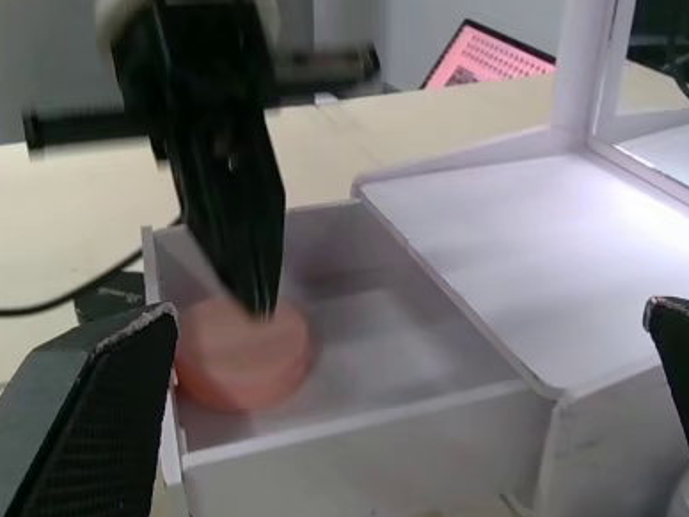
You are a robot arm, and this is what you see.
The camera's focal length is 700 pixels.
Going straight from the point at (530, 143) to the sponge at (242, 347) covers 181 millimeters.
The sponge at (242, 347) is at a depth of 264 millimeters.
In this image, the depth of the point at (414, 347) is roughly 291 millimeters.
